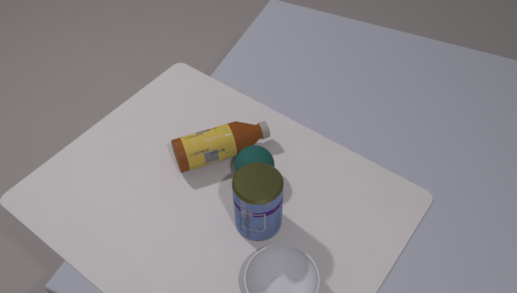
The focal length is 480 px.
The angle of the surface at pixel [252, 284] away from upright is 42°.
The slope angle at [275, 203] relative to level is 90°.
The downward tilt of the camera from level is 50°.
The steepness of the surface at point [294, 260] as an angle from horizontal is 48°.
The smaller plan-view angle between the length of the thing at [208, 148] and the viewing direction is 69°.
